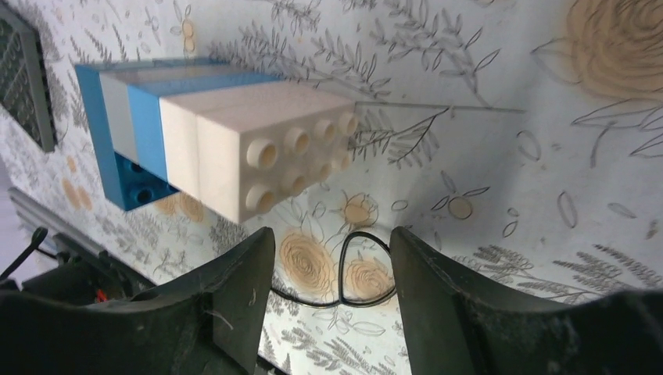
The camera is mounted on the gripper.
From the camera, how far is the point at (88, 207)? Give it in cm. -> 37.6 cm.
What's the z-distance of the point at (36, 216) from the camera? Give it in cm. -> 52.6 cm.
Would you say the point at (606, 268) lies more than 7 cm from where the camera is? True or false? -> True.
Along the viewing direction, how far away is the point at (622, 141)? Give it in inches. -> 3.8 in.
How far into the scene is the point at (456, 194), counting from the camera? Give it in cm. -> 13.0 cm.
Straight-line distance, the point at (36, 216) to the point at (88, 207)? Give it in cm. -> 24.5 cm.
